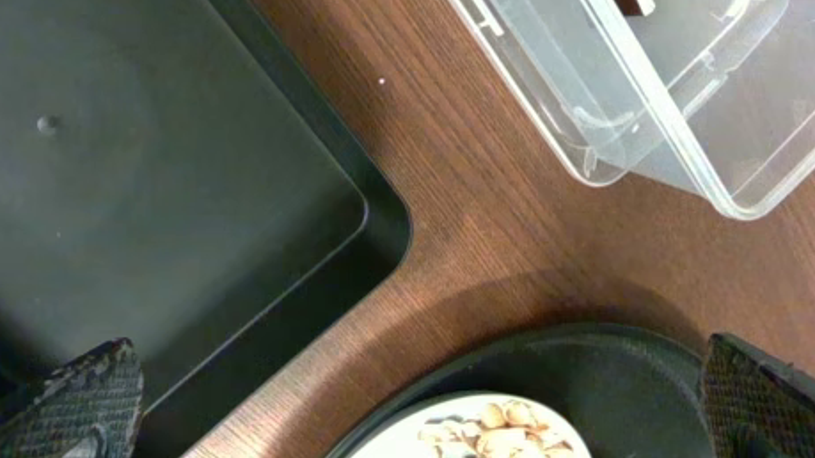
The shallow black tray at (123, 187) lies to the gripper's left.
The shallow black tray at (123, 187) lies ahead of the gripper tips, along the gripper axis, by 14.8 centimetres.
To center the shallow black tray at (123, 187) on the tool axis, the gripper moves 13.1 centimetres left and 4.6 centimetres down.
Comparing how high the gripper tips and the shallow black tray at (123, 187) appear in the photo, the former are lower.
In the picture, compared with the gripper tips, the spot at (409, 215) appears higher.
